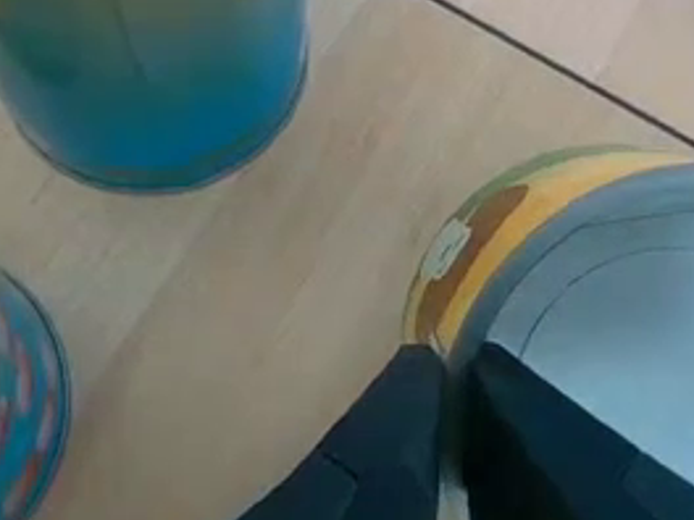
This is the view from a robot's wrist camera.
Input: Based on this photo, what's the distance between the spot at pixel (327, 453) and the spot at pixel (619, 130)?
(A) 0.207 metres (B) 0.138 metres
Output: (B) 0.138 metres
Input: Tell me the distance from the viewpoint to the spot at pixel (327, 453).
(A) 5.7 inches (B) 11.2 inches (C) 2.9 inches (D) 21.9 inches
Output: (C) 2.9 inches
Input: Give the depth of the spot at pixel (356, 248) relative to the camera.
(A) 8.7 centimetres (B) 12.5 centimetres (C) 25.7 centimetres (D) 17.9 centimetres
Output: (D) 17.9 centimetres
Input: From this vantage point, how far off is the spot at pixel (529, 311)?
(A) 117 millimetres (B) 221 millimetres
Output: (A) 117 millimetres
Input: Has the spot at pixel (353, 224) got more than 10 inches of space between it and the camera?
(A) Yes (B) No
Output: (B) No
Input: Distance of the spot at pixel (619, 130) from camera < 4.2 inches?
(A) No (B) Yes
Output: (A) No
